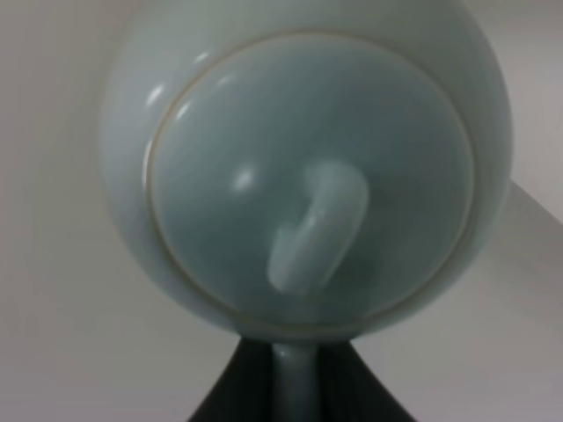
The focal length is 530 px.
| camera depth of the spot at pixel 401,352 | 11.0 inches. |
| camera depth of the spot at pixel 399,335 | 10.9 inches. |
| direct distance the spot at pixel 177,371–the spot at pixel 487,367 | 6.4 inches. |
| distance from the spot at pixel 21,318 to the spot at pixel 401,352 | 7.6 inches. |
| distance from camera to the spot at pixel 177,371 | 10.9 inches. |
